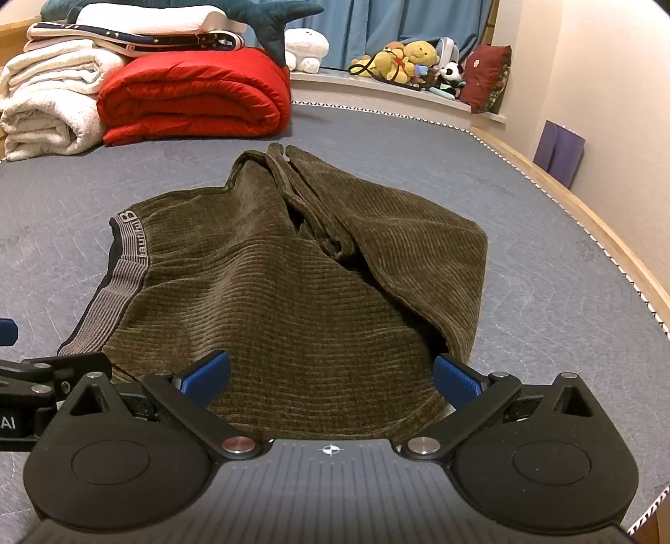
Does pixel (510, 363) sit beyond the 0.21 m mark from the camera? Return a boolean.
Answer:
true
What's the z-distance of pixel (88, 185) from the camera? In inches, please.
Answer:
20.2
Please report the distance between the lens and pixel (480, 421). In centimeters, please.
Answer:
6.4
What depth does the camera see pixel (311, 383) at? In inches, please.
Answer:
10.3
